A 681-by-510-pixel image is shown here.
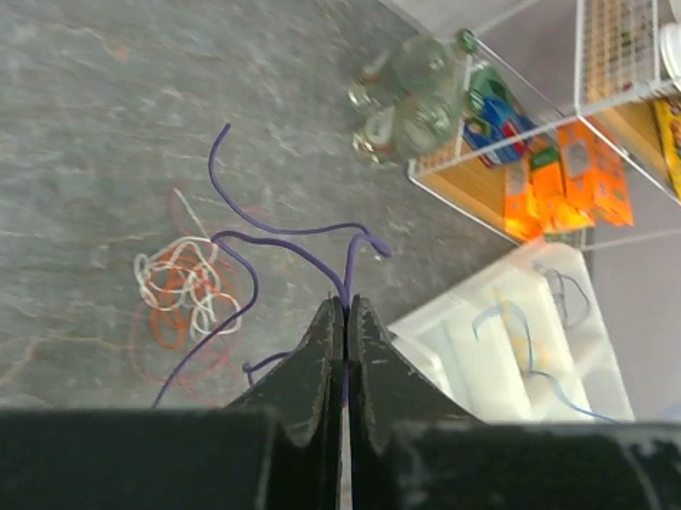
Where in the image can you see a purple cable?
(273, 239)

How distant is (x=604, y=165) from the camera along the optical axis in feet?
2.48

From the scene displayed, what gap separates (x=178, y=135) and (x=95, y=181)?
0.09 meters

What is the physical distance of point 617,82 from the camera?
56.2 cm

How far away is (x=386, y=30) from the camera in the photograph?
746 millimetres

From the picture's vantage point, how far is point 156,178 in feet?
1.71

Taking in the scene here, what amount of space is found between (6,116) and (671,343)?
0.96m

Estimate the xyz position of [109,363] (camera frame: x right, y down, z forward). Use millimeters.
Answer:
(-192, 90, 473)

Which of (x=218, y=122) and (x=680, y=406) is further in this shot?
(x=680, y=406)

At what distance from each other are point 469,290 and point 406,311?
8.8cm

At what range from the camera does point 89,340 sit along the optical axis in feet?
1.53

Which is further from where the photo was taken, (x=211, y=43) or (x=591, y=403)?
(x=591, y=403)

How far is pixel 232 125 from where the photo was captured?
1.897 feet

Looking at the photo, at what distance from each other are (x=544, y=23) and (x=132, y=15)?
55.3cm

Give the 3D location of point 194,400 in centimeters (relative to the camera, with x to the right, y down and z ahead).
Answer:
(-13.2, 13.1, 51.3)

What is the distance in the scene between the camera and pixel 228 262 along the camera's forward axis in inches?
21.82

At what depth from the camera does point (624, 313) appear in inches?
38.50

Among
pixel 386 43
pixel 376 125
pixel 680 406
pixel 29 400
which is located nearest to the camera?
pixel 29 400
